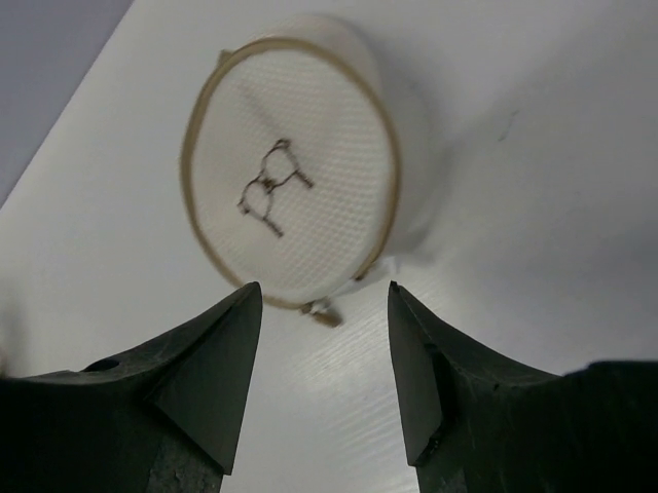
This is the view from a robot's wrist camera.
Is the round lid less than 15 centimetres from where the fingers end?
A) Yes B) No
A

